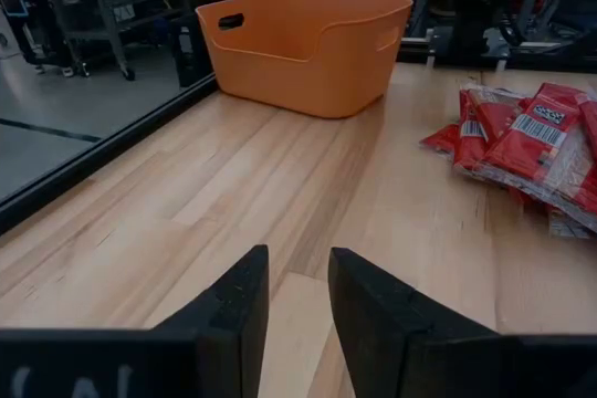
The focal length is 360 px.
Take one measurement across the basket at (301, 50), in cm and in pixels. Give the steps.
Physical size ~ 26.4 cm
Edge pixels: (210, 59), (395, 59)
Size in pixels = 395 - 210 = 185 px
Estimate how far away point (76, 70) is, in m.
3.790
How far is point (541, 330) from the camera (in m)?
0.214
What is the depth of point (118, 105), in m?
3.044
